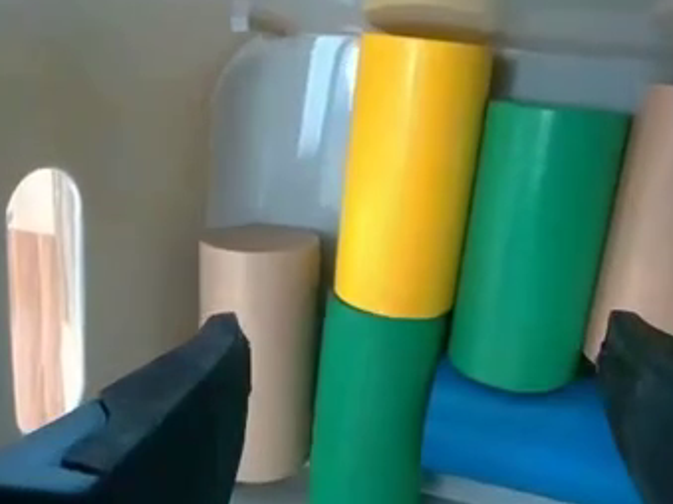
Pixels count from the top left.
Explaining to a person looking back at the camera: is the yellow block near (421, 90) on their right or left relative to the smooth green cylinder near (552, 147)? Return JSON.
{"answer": "right"}
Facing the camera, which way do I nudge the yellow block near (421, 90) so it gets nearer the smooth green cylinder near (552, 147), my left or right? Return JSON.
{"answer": "left"}
